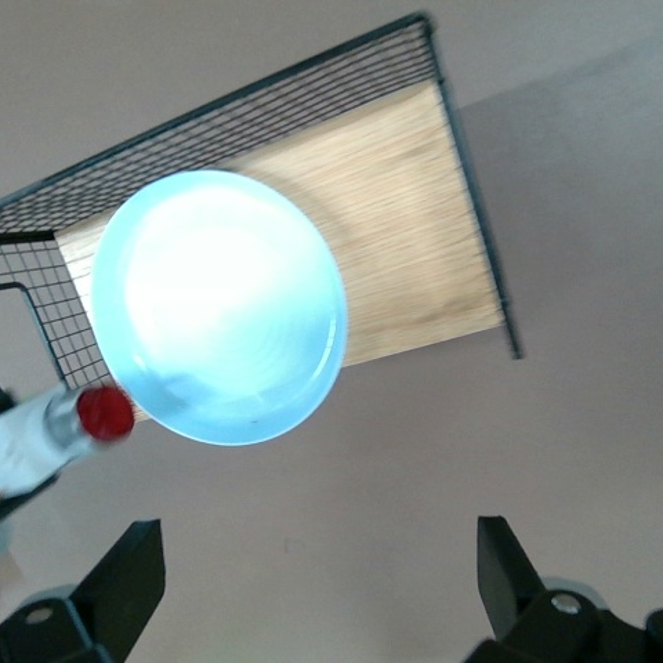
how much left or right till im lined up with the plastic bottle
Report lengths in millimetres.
167 mm left
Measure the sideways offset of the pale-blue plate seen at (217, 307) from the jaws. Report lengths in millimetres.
82 mm left
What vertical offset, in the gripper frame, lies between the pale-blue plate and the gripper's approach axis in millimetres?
54 mm up
